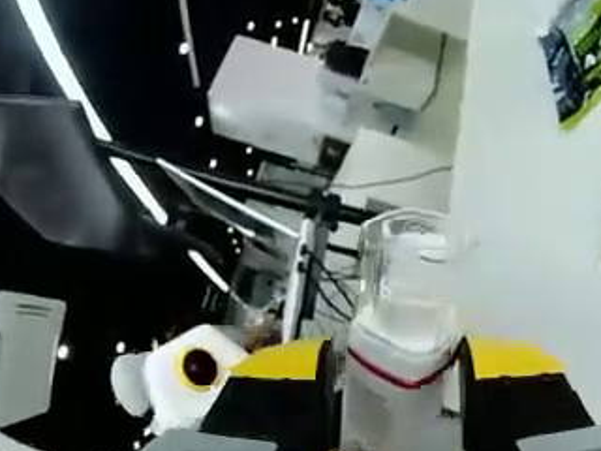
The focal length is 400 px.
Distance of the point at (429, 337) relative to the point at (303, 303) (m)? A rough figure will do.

0.48 m.

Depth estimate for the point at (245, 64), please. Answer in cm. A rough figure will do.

489 cm.

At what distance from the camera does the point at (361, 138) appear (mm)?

2083 mm.

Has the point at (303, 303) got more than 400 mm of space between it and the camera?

Yes.

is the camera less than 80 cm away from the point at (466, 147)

Yes.

